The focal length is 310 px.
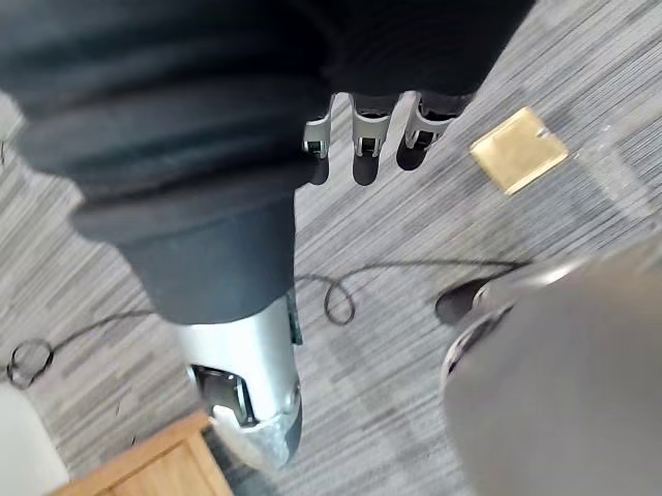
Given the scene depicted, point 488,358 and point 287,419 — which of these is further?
point 488,358

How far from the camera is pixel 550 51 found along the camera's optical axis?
510 millimetres

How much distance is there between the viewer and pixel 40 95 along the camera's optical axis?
41 millimetres

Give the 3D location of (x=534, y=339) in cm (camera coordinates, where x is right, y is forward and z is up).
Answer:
(10.5, 15.4, -4.0)

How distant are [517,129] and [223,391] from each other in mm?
614

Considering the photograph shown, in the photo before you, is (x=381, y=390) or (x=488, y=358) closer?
(x=488, y=358)

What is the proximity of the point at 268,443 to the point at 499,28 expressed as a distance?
4.36 inches

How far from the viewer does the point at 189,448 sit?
585 mm

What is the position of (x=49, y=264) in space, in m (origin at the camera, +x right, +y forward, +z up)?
(-0.758, 0.870, -0.014)

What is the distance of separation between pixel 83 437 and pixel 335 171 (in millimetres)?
924

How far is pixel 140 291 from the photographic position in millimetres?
752

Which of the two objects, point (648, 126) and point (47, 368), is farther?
point (47, 368)

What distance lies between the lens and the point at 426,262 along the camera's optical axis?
0.554 meters

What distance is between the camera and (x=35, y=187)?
90.3cm

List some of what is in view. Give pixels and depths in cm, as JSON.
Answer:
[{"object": "brass-yellow floor plate", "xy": [518, 152], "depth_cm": 51.5}]

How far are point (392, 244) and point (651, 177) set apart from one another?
1.294 feet

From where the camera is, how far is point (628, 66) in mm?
474

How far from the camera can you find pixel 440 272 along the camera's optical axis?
546 millimetres
